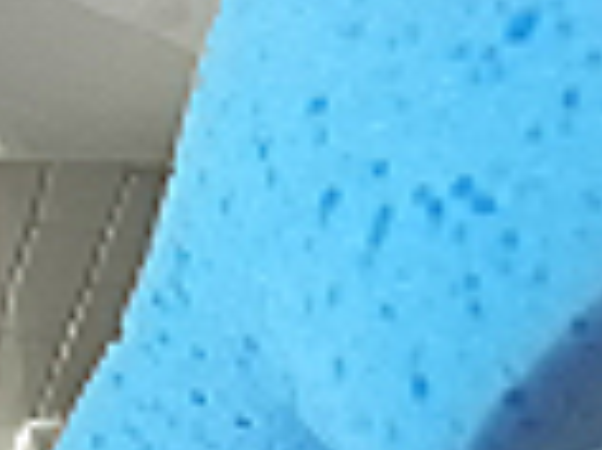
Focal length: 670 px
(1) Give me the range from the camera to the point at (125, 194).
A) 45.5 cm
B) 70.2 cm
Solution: B
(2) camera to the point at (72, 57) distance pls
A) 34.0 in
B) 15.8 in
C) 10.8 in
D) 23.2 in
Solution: B
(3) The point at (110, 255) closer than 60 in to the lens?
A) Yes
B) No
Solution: A
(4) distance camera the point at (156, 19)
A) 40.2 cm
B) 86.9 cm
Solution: A
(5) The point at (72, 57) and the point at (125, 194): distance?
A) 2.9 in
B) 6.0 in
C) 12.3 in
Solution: C
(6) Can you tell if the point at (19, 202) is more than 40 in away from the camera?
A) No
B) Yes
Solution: A
